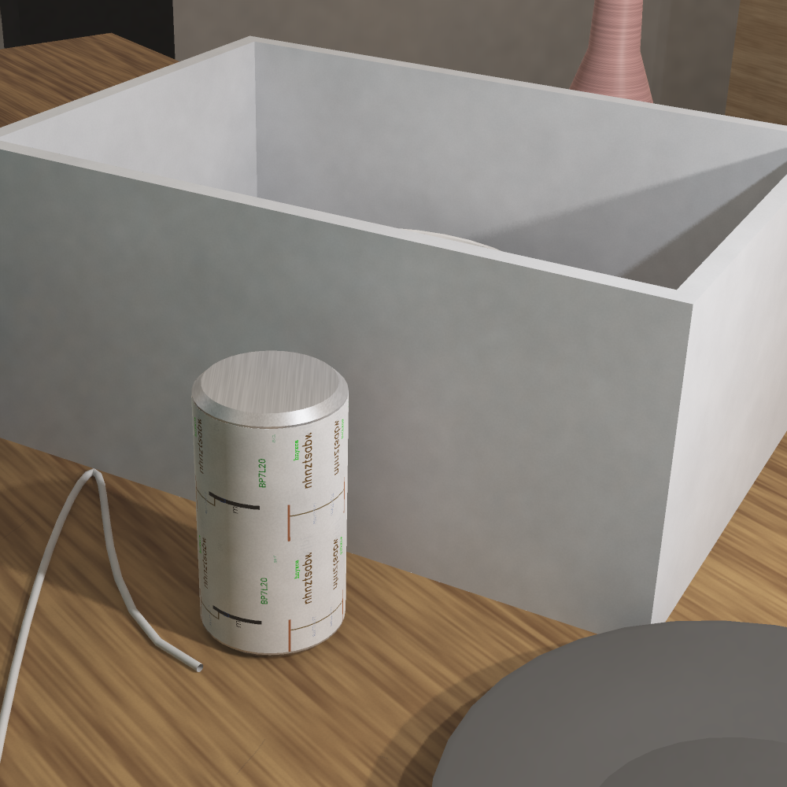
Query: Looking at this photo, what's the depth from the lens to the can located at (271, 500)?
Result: 0.605 m.
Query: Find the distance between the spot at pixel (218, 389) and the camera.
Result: 0.608 m.
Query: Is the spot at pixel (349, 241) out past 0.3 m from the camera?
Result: Yes.
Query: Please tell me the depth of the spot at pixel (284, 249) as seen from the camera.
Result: 0.666 m.
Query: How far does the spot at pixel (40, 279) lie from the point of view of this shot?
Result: 0.749 m.
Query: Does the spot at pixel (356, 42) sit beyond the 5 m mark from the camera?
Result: No.
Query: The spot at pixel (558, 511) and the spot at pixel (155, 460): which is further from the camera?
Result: The spot at pixel (155, 460).
